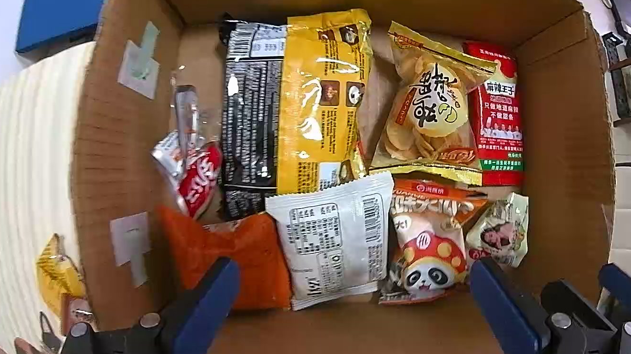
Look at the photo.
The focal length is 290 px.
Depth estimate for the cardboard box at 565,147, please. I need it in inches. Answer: From where the picture was taken, the cardboard box at 565,147 is about 7.7 inches away.
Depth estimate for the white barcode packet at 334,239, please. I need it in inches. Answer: From where the picture was taken, the white barcode packet at 334,239 is about 7.4 inches away.
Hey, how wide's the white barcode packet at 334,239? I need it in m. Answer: The white barcode packet at 334,239 is approximately 0.072 meters in width.
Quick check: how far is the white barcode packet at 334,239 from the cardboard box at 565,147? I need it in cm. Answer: In the real scene, the white barcode packet at 334,239 and the cardboard box at 565,147 are separated by 19.9 centimeters, point to point.
